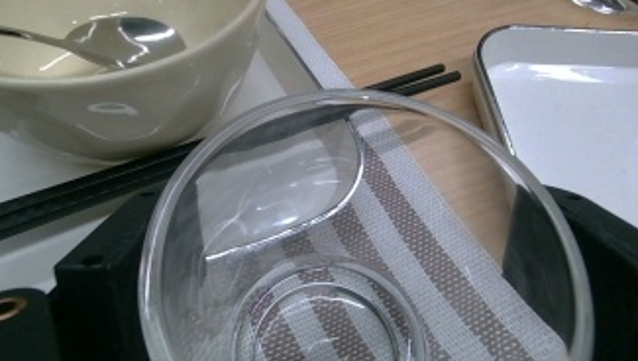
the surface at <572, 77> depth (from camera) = 22.7 centimetres
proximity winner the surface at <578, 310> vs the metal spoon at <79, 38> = The surface at <578, 310>
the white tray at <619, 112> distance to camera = 21.6 centimetres
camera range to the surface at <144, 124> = 13.4 centimetres
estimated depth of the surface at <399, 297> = 14.2 centimetres
